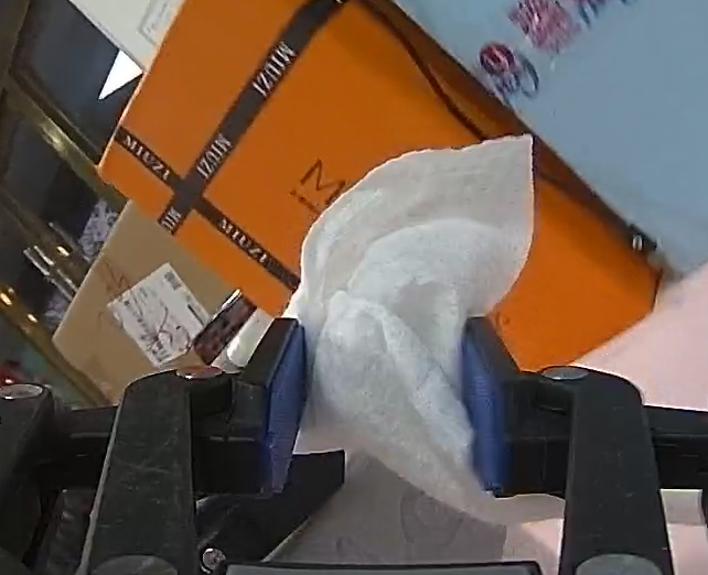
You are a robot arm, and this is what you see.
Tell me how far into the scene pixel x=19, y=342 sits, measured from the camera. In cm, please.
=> Approximately 465.8 centimetres
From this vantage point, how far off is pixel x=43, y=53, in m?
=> Approximately 3.300 metres
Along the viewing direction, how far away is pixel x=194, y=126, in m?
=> Approximately 0.457 metres
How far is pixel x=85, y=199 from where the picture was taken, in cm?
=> Approximately 378.9 centimetres
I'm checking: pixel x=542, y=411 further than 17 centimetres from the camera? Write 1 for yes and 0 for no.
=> 0
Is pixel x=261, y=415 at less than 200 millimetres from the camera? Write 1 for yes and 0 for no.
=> 1
